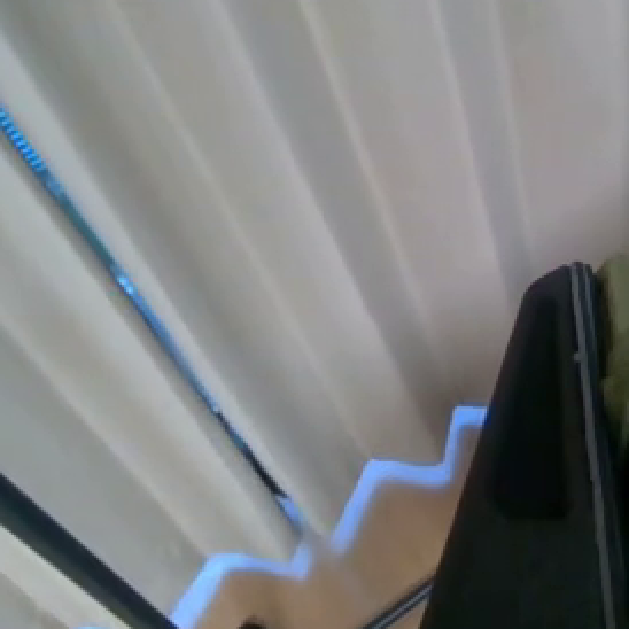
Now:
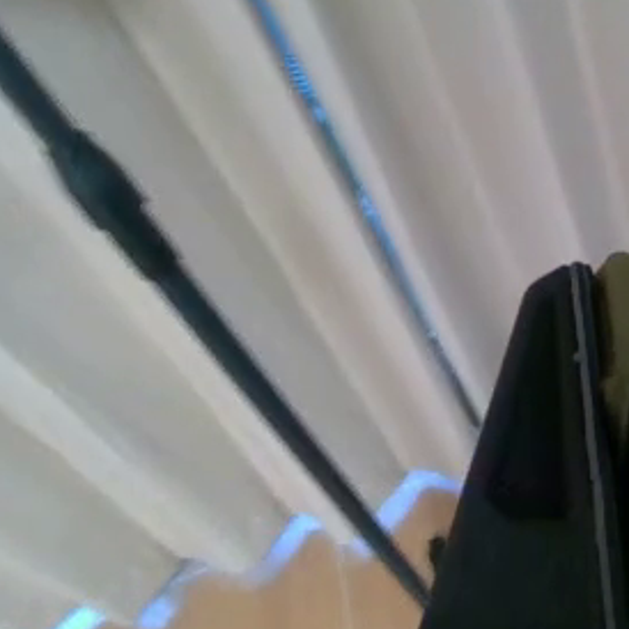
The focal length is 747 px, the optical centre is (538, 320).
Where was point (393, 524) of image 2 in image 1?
[192, 620]
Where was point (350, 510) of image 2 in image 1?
[139, 614]
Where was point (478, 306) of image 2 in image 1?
[263, 372]
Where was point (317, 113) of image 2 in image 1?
[51, 186]
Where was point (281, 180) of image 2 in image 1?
[14, 261]
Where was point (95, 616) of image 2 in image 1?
out of view
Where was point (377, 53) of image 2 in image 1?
[116, 120]
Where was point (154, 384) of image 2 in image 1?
out of view
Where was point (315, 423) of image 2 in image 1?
[89, 523]
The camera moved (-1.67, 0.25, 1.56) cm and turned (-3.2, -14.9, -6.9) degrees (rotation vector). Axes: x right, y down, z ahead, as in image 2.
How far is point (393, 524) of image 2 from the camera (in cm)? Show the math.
Same point in image 1: (192, 620)
Lens distortion: small
Corrected for the turn = (192, 620) rotated by (3.2, 14.9, 6.9) degrees = (384, 522)
Parallax in x = 384 - 393 = -9 px, too small to triangulate
Depth: about 115.6 cm
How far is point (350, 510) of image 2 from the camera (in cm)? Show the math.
Same point in image 1: (139, 614)
Lens distortion: small
Corrected for the turn = (139, 614) rotated by (3.2, 14.9, 6.9) degrees = (342, 508)
Parallax in x = 342 - 350 = -8 px, too small to triangulate
Depth: about 65.5 cm
